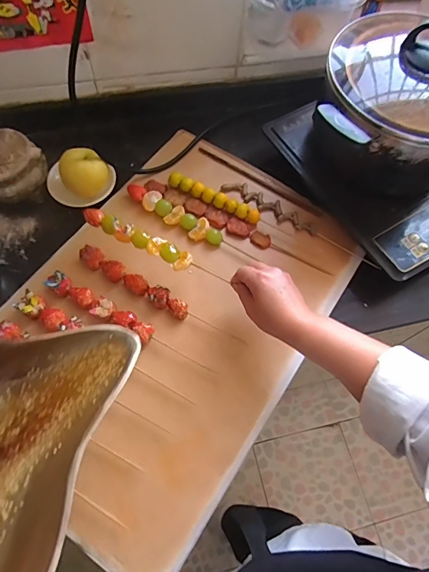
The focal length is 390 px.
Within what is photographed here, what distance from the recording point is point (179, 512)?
1.545ft

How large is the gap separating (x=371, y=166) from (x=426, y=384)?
1.149 feet

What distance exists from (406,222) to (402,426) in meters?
0.349

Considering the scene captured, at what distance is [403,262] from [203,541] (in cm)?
96.2

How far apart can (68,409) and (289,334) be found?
255 mm

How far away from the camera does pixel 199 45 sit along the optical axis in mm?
646

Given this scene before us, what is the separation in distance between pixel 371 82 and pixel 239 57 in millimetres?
223

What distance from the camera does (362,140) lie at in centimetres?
47.2

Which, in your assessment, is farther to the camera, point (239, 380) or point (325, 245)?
point (325, 245)

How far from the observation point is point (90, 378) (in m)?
0.402

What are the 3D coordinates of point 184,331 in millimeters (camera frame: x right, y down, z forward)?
(-42, 64, 558)

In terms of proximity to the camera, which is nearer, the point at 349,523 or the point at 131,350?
the point at 131,350

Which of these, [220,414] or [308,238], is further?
[308,238]

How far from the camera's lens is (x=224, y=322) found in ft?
1.913

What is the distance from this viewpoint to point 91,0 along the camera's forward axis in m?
0.546

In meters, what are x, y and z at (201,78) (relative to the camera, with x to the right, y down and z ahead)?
(-0.023, -0.369, 0.697)

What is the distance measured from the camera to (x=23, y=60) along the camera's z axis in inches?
23.26

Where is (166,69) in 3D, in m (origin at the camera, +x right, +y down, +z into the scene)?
(-0.082, -0.370, 0.673)

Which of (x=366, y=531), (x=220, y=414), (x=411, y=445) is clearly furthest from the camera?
(x=366, y=531)

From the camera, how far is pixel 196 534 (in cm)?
46.4

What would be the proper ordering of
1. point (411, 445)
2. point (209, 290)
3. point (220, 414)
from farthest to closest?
point (209, 290) → point (220, 414) → point (411, 445)

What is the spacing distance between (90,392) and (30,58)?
510 millimetres

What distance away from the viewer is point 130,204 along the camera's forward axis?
63.3cm
